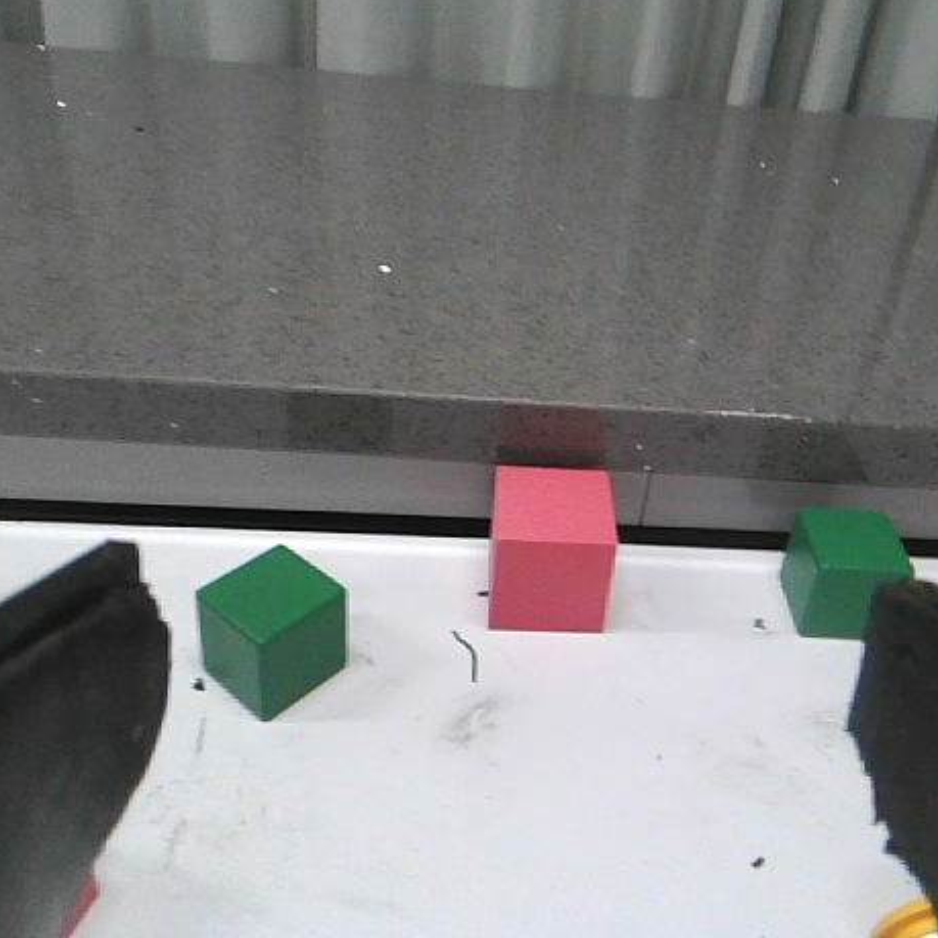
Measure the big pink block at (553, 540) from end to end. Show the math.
True size ≈ 8.2 cm
Edge pixels: (549, 631), (557, 470)
Apparent size = sqrt((557 - 549)^2 + (631 - 470)^2) = 161 px
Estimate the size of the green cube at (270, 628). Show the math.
True size ≈ 7.1 cm
Edge pixels: (209, 672), (336, 583)
Apparent size = sqrt((336 - 209)^2 + (672 - 583)^2) = 155 px
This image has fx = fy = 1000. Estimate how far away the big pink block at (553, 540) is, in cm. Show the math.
Distance = focal length * true size / apparent size = 1000 * 8.2 / 161 = 50.9 cm
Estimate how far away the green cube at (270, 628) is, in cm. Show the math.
Distance = focal length * true size / apparent size = 1000 * 7.1 / 155 = 45.8 cm
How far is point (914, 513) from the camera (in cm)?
57.1
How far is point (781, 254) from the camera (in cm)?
71.2
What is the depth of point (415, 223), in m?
0.70
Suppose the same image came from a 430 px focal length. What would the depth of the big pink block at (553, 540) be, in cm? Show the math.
Distance = focal length * true size / apparent size = 430 * 8.2 / 161 = 21.9 cm
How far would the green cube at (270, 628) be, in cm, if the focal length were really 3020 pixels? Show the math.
Distance = focal length * true size / apparent size = 3020 * 7.1 / 155 = 138.3 cm
